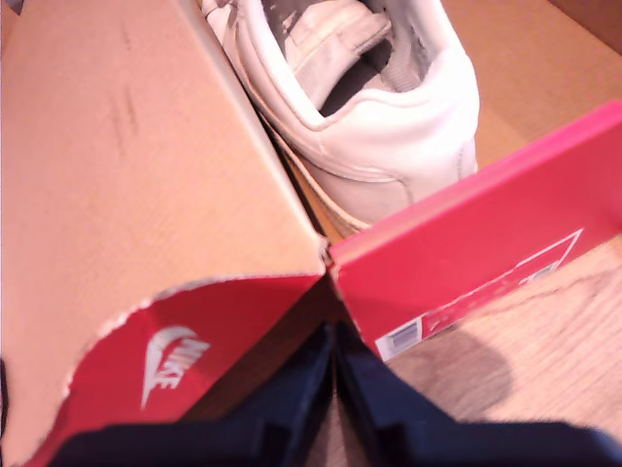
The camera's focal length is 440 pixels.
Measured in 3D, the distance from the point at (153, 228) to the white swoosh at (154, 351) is 0.058 m.
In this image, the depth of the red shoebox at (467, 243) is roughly 0.125 m.
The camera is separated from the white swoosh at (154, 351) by 0.095 m.
